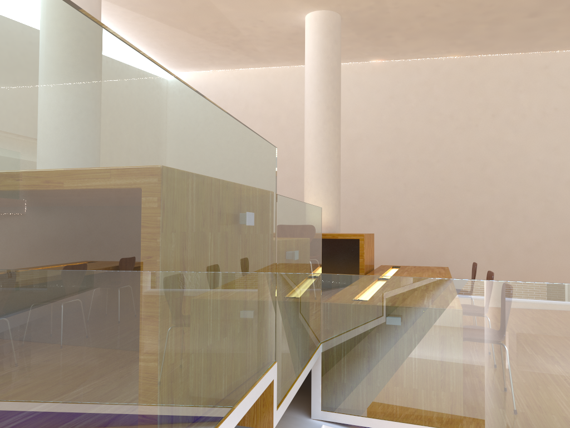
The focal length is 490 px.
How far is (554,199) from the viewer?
6480mm

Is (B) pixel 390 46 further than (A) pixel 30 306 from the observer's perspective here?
Yes

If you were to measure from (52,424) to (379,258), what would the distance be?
22.1 feet

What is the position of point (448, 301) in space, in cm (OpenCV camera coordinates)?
(85, 45, 255)

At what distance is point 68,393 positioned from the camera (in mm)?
638

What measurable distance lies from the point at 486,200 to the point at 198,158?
6376 mm

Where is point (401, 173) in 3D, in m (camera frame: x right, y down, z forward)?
(1.67, -0.58, 7.07)

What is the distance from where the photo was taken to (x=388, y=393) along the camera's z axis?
8.70 feet

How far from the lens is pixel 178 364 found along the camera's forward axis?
38.1 inches

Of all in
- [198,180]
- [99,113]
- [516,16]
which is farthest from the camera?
[516,16]

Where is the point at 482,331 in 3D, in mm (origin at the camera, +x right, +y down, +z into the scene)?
(998, 594, 2489)

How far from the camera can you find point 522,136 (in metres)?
6.62

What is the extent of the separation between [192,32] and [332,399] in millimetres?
5189

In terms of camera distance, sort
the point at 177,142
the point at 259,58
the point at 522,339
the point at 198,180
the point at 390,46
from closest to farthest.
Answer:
the point at 177,142
the point at 198,180
the point at 522,339
the point at 390,46
the point at 259,58

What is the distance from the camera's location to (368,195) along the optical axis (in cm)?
719

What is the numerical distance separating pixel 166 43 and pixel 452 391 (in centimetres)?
597

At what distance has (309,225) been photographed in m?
2.44

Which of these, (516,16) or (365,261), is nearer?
(365,261)

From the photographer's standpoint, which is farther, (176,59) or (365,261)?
(176,59)

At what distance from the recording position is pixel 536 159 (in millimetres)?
6558

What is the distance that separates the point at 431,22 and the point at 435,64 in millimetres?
1152

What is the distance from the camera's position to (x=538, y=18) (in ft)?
18.6

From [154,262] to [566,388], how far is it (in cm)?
228
